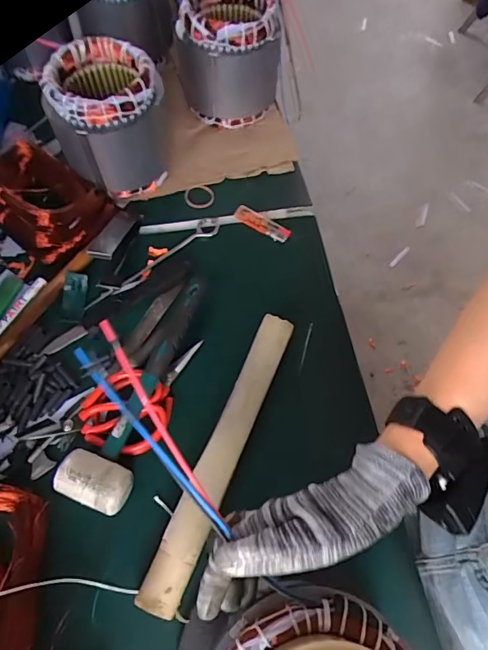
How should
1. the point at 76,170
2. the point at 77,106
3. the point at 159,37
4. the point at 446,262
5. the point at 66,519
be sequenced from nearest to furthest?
the point at 66,519, the point at 77,106, the point at 76,170, the point at 159,37, the point at 446,262

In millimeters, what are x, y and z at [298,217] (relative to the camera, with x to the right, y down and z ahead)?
(80, -159, 662)

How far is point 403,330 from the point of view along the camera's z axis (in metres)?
1.480

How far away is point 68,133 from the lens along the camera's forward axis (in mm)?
566

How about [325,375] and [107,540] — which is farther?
[325,375]

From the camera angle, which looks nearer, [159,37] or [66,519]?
[66,519]

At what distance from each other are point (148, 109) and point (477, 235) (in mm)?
1362

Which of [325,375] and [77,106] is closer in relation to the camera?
[77,106]

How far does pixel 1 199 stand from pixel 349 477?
0.556 metres

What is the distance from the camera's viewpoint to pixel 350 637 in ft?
0.937

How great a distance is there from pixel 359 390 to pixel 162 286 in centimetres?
33.6

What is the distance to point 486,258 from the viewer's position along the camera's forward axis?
1.551 metres

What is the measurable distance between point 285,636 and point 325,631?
0.085 ft

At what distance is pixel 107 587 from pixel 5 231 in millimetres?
480

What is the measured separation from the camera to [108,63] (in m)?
0.607

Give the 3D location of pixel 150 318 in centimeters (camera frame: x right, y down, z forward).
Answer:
(-12.1, -0.8, 58.2)

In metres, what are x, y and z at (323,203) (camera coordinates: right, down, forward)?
(0.267, -0.409, 1.510)

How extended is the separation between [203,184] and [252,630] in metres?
0.572

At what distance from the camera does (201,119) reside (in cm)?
72.7

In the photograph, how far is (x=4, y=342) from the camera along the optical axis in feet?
1.831

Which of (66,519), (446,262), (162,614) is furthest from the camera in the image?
(446,262)

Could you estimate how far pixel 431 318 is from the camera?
4.877 ft

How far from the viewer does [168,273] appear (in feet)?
1.969
